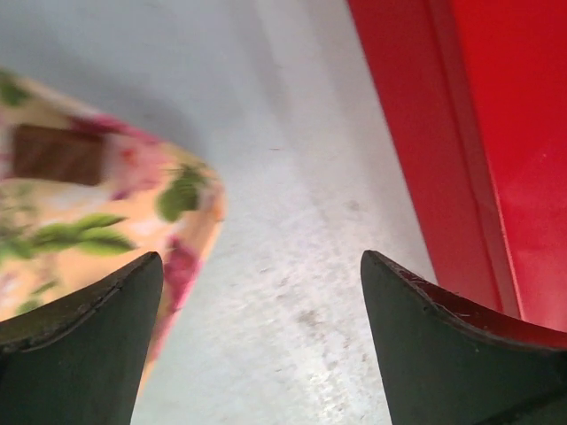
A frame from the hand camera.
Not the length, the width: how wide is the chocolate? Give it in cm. 2.1 centimeters
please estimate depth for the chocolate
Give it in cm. 15.4 centimeters
